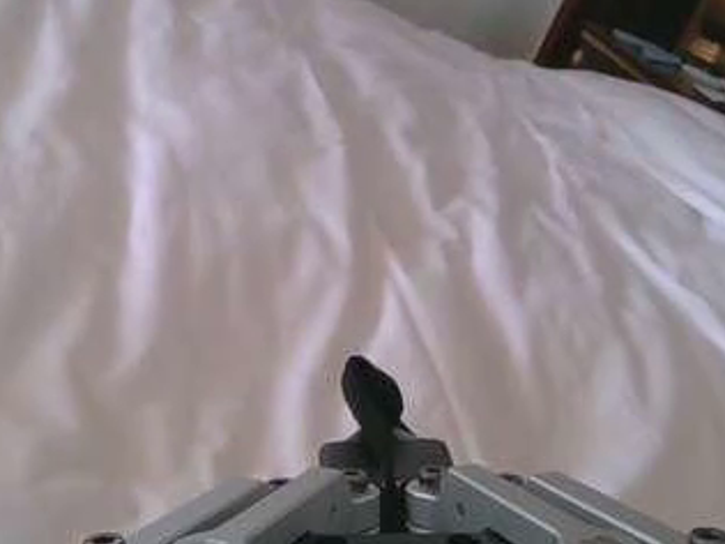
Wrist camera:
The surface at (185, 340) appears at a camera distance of 561 mm.
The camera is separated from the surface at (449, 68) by 1438 mm.
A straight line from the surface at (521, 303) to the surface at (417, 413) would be 227 mm long.
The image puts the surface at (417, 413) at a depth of 574 mm.
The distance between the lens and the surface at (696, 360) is 821 mm.
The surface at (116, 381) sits 507 mm from the camera.
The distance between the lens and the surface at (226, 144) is 801 mm.
